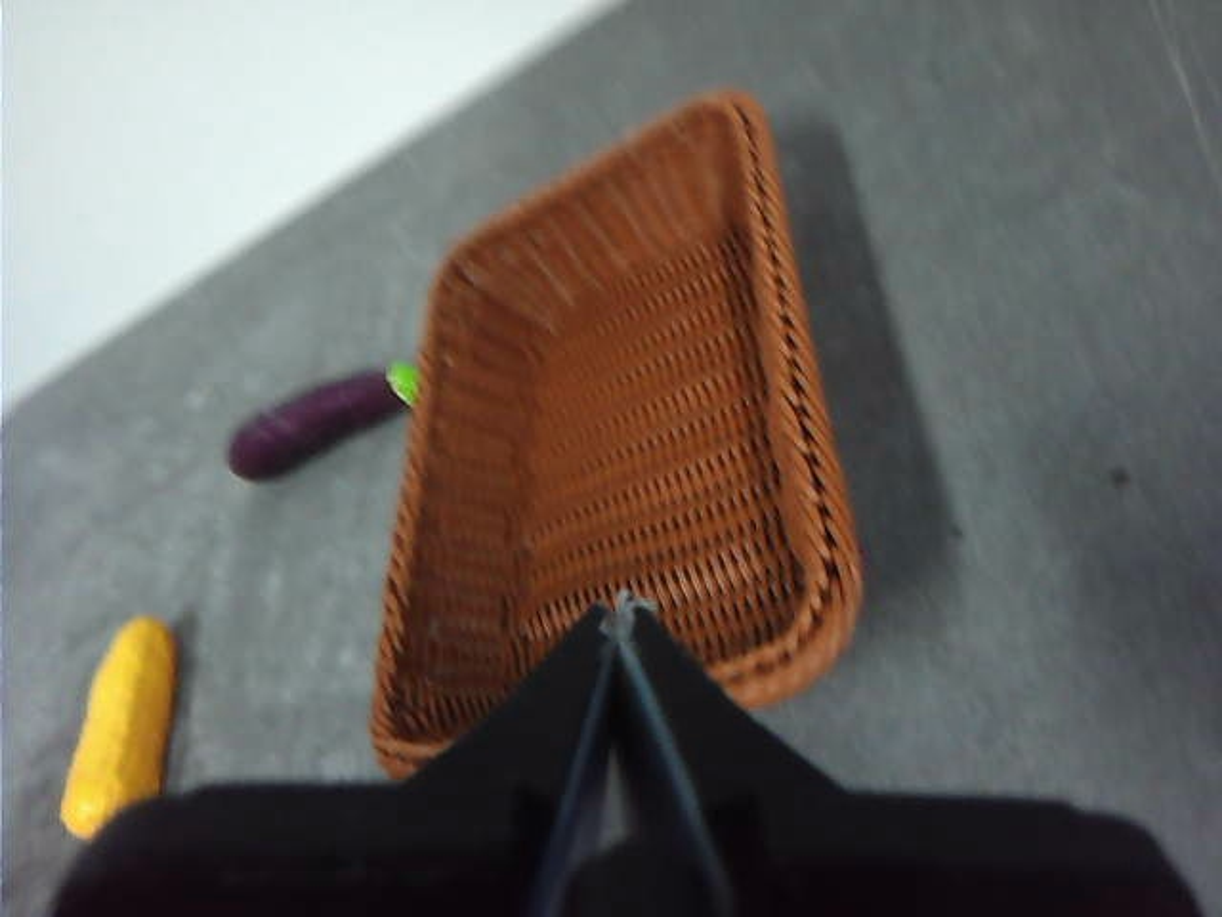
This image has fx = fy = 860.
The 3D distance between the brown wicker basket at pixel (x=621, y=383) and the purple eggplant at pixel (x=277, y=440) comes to 23.8 centimeters.
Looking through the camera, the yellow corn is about 45.0 centimeters away.
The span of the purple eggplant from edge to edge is 3.6 centimeters.
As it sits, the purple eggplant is 3.9 centimeters tall.
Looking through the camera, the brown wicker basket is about 41.2 centimeters away.
